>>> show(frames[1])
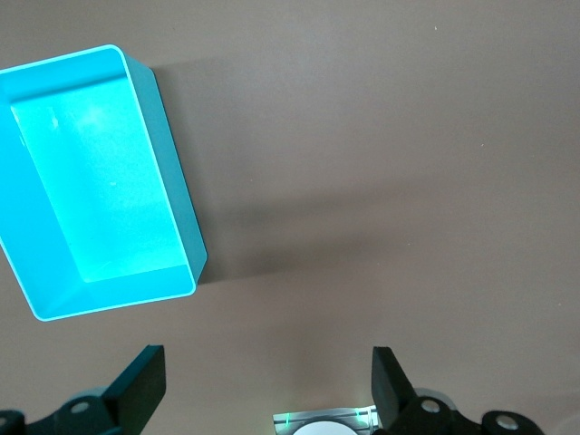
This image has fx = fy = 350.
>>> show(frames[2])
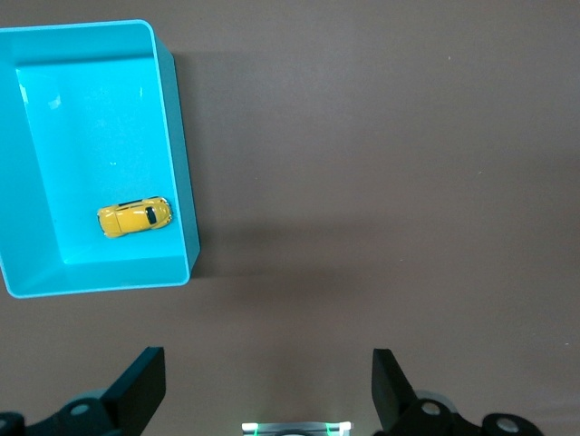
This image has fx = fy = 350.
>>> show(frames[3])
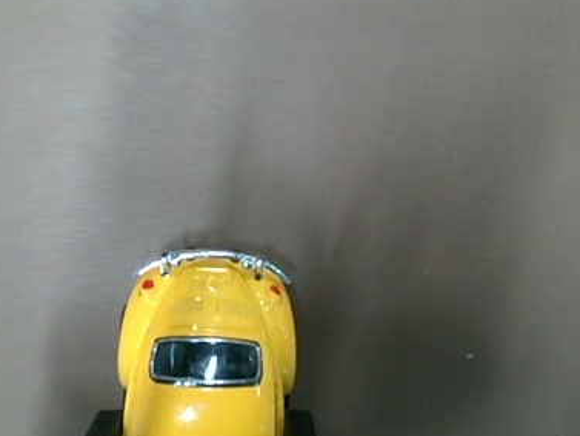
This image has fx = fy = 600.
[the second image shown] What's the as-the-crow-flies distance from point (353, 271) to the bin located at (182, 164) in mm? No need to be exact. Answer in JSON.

{"result_mm": 313}

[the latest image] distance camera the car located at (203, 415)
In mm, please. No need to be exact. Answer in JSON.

{"result_mm": 136}

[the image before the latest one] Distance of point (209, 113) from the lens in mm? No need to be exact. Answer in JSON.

{"result_mm": 511}

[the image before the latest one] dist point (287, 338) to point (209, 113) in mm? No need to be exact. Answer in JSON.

{"result_mm": 386}

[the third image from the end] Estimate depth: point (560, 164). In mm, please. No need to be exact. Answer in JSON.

{"result_mm": 519}

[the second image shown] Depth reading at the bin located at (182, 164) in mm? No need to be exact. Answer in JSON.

{"result_mm": 490}

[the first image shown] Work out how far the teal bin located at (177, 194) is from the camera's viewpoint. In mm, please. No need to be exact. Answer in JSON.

{"result_mm": 486}

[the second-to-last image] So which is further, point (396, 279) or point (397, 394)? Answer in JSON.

{"result": "point (396, 279)"}

